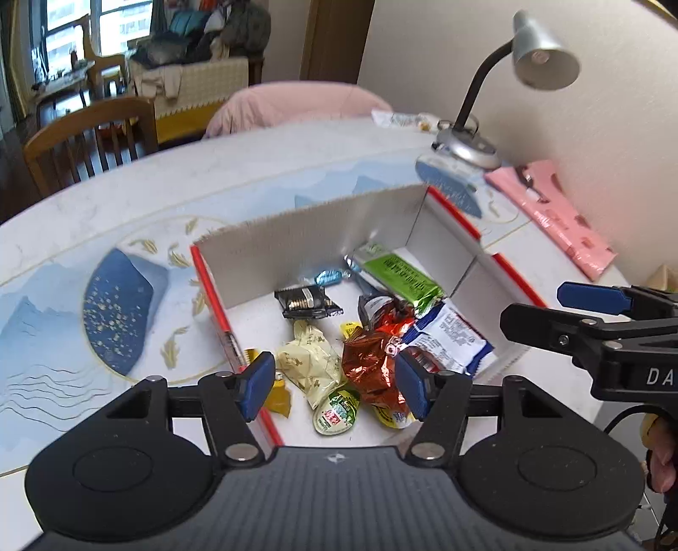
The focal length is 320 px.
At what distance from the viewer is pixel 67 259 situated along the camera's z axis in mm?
333

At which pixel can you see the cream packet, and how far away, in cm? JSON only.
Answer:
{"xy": [312, 363], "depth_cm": 27.2}

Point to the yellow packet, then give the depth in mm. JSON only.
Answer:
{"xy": [280, 396], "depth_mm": 266}

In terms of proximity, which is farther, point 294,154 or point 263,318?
point 294,154

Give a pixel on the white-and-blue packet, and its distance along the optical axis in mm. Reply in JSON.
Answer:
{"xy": [449, 339], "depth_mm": 290}

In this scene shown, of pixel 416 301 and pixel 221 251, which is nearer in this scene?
pixel 221 251

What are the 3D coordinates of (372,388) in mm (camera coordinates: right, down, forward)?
(30, 87, 253)

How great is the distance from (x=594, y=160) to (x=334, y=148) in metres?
0.647

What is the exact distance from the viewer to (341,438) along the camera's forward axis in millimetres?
268

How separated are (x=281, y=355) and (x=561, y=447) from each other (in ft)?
0.840

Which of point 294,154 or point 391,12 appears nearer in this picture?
point 294,154

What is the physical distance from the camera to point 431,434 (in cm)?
6.4

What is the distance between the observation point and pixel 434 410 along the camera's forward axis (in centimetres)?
7.7

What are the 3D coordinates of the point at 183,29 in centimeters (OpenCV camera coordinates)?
(-153.9, -256.1, 216.7)

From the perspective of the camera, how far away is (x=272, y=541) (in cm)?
3.7

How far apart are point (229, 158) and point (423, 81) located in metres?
0.761

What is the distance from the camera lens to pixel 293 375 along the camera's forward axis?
285 millimetres

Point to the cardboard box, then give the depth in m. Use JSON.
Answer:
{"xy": [322, 231], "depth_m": 0.330}

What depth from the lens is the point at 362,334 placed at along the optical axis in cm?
27.9

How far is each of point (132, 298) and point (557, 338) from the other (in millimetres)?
400

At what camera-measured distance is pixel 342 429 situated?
0.263m

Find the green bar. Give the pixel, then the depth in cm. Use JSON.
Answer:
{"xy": [398, 276], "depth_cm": 33.6}

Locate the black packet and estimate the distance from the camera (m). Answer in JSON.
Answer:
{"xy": [307, 302], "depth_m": 0.300}
